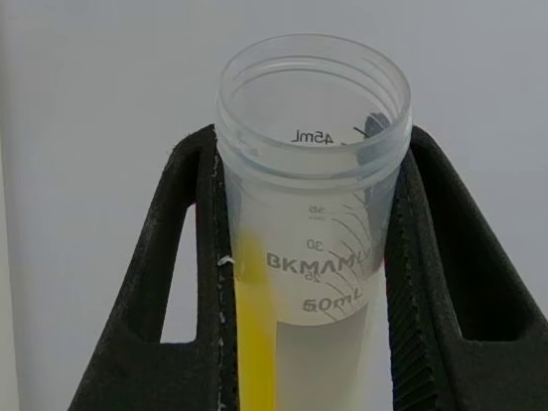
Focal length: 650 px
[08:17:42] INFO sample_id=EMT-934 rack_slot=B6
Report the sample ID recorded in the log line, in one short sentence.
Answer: The sample ID is EMT-934.
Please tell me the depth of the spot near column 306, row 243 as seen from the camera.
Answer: I'd say 90 mm.
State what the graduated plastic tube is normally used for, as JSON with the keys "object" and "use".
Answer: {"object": "graduated plastic tube", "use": "holding and measuring liquid samples"}
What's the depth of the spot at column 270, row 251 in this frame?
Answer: Roughly 92 mm.
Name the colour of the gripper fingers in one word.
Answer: Black
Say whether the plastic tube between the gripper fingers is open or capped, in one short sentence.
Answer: The plastic tube is open.
